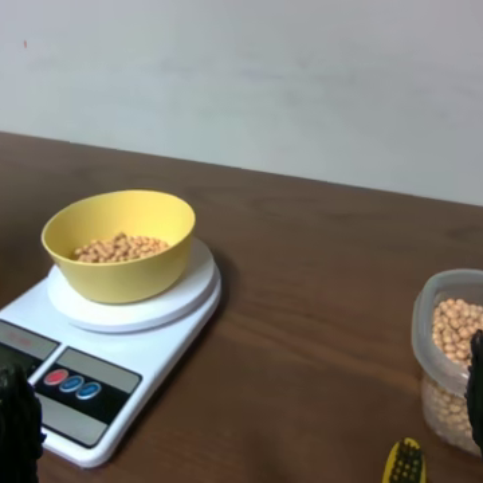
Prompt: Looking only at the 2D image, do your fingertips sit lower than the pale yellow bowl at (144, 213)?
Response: Yes.

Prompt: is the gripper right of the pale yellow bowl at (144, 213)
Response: yes

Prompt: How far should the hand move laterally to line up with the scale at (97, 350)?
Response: 4.0 inches left to line up with the scale.

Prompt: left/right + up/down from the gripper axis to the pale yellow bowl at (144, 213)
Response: Move 3.4 inches left and 2.9 inches down.

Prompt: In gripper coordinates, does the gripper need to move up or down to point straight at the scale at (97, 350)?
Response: Shift down.

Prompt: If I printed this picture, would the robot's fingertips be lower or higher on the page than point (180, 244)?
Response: In the picture, the robot's fingertips appear lower than point (180, 244).

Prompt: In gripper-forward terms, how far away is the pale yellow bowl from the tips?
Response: 11.8 inches along the approach axis.

